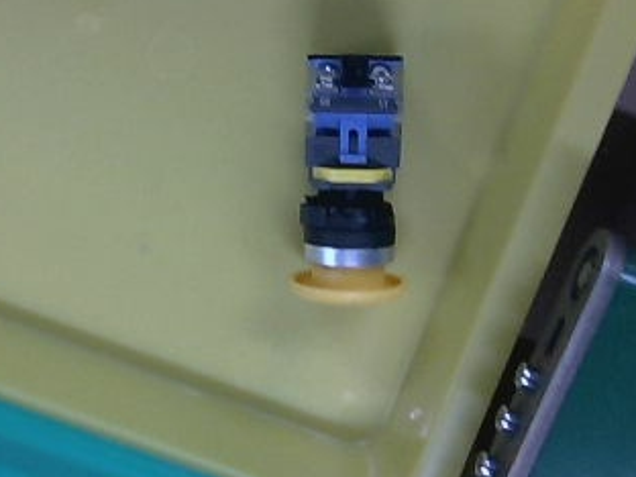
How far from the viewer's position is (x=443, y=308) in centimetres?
31.8

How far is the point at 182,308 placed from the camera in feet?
1.07

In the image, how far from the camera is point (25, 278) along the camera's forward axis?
1.070 feet

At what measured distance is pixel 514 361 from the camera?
12.42 inches

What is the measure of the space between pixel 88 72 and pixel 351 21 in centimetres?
8.9

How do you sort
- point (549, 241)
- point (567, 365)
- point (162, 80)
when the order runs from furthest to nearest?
point (162, 80)
point (549, 241)
point (567, 365)

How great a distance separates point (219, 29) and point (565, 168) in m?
0.12

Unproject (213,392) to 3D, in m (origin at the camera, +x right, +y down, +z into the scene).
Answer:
(-0.037, 0.053, 0.332)

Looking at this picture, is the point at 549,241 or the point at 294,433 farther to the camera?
the point at 294,433

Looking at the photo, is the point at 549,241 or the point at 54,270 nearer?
the point at 549,241

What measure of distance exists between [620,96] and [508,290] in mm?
77

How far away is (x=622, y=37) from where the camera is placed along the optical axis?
0.28m

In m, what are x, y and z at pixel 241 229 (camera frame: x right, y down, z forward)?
(-0.026, -0.003, 0.321)

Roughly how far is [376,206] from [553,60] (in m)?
0.07

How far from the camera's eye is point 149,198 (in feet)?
1.05

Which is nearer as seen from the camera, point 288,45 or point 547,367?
point 547,367

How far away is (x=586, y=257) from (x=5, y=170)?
0.19 metres

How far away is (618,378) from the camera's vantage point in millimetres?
259

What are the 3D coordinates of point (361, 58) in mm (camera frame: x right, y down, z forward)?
(13, -53, 275)

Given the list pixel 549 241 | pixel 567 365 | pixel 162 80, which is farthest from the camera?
pixel 162 80

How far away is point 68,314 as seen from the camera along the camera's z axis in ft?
1.08

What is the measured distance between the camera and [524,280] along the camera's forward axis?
293mm

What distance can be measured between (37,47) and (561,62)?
6.71 inches
